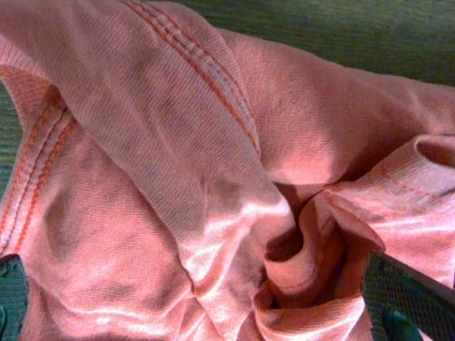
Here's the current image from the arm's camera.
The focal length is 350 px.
1. Say how far the tool tip is from the cloth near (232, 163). I need it in cm. Round it.
3 centimetres
